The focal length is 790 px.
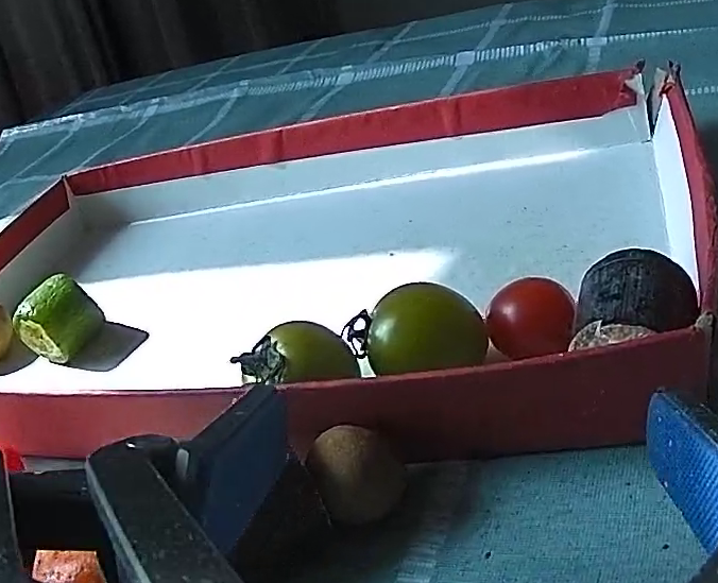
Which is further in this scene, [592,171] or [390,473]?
[592,171]

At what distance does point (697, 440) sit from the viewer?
0.103m

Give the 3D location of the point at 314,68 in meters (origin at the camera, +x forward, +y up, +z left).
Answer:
(0.566, 0.162, 0.034)

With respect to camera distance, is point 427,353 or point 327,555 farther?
point 427,353

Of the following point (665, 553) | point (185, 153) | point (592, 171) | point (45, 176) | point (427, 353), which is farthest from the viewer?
point (45, 176)

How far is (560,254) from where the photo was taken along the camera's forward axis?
0.912ft

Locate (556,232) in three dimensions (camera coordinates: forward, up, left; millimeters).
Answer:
(292, 22, -74)

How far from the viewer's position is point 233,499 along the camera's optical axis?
109mm

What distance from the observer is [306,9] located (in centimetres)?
141.5

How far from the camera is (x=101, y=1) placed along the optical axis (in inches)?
42.66

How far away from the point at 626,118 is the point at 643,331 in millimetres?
177

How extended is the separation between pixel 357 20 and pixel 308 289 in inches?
47.40

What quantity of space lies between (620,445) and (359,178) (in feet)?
0.699

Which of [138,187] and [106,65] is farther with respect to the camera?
[106,65]

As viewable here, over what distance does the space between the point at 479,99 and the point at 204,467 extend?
27.6 centimetres

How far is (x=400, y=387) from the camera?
192 millimetres

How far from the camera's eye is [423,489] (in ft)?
0.668

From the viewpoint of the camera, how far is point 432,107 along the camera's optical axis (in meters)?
0.353

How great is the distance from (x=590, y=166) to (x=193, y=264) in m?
0.181

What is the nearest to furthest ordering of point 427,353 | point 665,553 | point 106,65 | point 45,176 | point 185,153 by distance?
point 665,553, point 427,353, point 185,153, point 45,176, point 106,65

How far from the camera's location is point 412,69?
1.724 feet

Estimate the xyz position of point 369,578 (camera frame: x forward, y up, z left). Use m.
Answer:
(0.184, -0.069, -0.001)

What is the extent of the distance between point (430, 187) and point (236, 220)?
0.319ft
